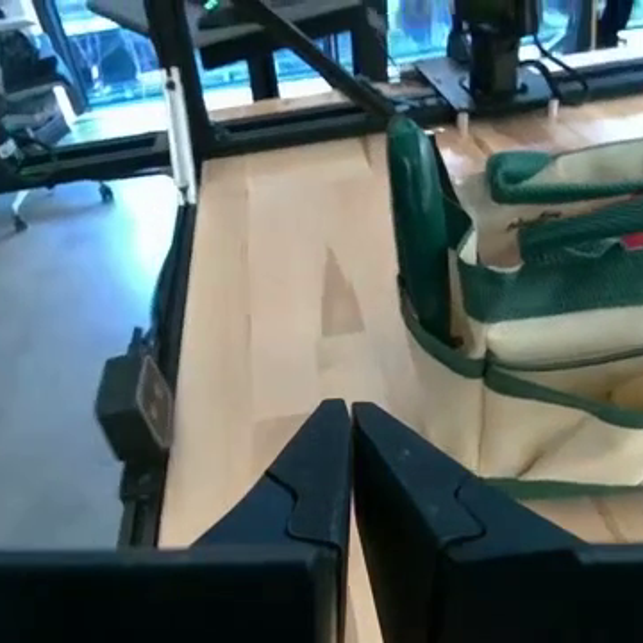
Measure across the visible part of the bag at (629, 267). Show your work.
True size ≈ 16.0 cm
Edge pixels: (623, 142), (641, 484)
Size in the image = √((641 - 623)² + (484 - 142)²) = 342 px
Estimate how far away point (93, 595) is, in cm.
3.4
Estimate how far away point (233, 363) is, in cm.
41.0
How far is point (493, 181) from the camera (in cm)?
25.8
